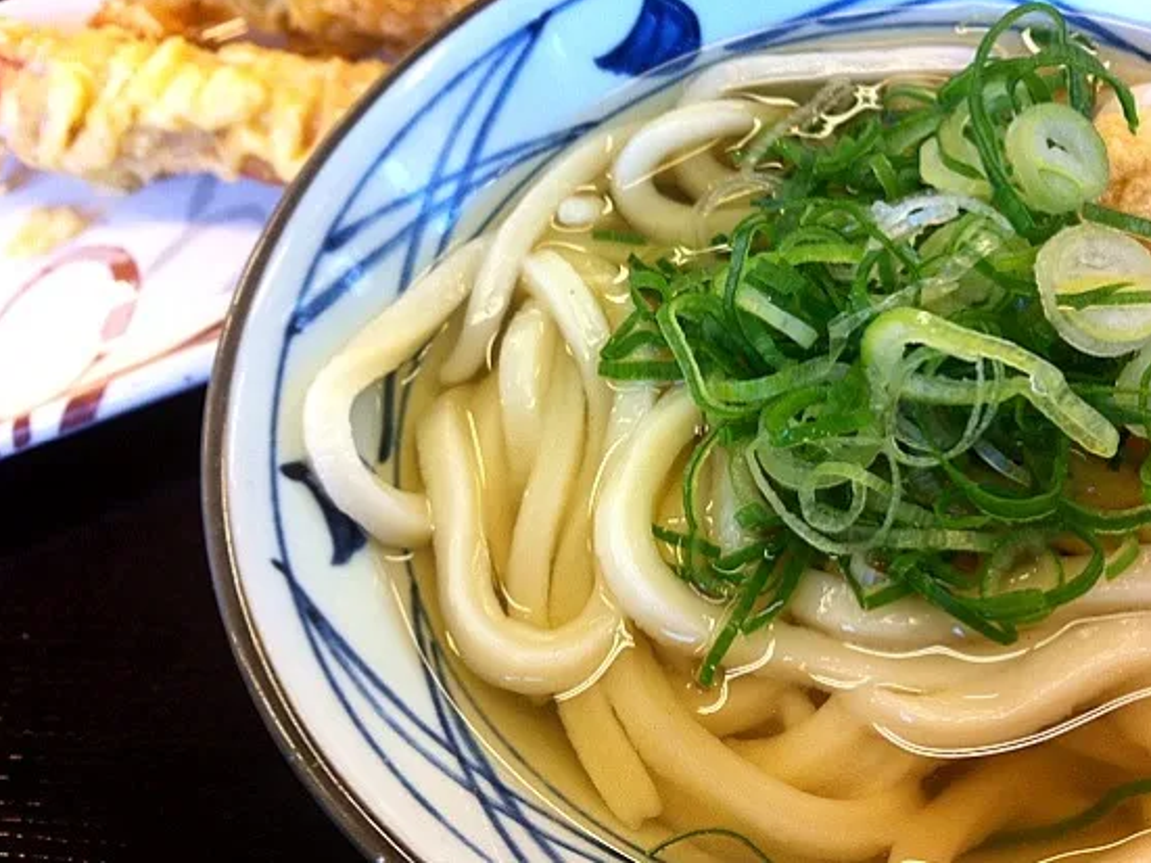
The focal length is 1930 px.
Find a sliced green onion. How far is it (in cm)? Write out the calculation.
Pixel: (997, 350)
Opposite edges: (876, 320), (1118, 433)
Apparent size = sqrt((1118 - 876)^2 + (433 - 320)^2) = 267 px
True size ≈ 3.3 cm
Depth = focal length * true size / apparent size = 1930 * 3.3 / 267 = 23.9 cm
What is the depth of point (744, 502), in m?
0.254
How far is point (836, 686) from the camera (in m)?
0.253
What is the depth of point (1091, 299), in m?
0.240
